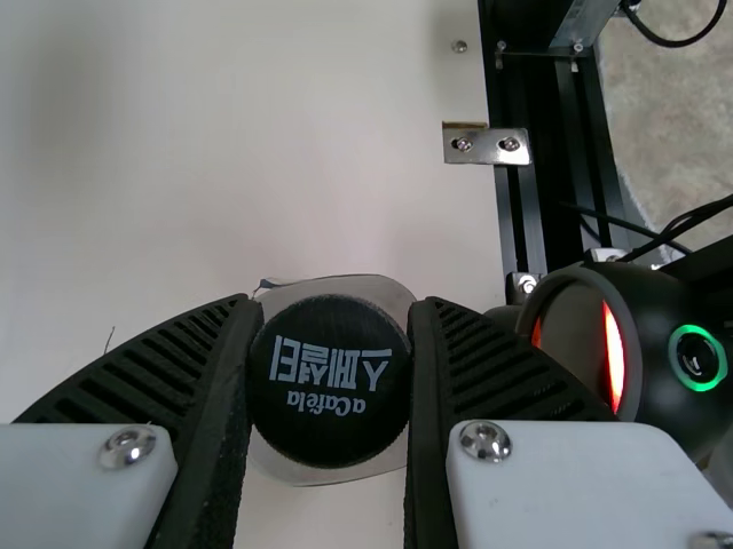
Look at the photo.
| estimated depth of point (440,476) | 0.069 m. |
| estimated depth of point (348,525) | 0.277 m. |
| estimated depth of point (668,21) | 1.214 m. |
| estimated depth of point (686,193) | 1.067 m. |
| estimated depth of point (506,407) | 0.083 m. |
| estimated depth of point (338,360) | 0.102 m. |
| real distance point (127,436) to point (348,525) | 0.251 m. |
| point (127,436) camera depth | 0.067 m. |
